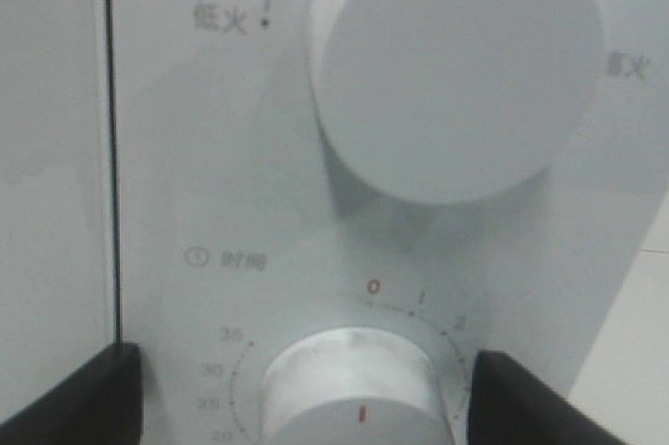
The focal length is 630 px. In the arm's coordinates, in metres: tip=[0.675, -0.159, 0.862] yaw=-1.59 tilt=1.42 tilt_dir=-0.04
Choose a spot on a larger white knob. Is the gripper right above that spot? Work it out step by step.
Larger white knob: at (457, 67)
Spot straight below the gripper: (313, 390)
Error right in the image ≈ 0.006 m
Error up in the image ≈ -0.012 m (measured in the arm's xy plane; from this camera angle, the point appears above the landing spot)
Image right, in the arm's axes = (cos(yaw), sin(yaw)) = (cos(-1.59), sin(-1.59)) = (-0.019, -1.000)
Image up, in the arm's axes = (-sin(yaw), cos(yaw)) = (1.000, -0.019)
Move = error right × image right + error up × image up = 0.006 × (-0.019, -1.000) + (-0.012) × (1.000, -0.019) = (-0.012, -0.006) m
Target = tip + move = (0.675, -0.159) + (-0.012, -0.006) = (0.663, -0.165) m
Length of the move = √((-0.012)² + (-0.006)²) = 0.013 m
Lined up (within 0.02 m)? 0.013 < 0.02, so yes
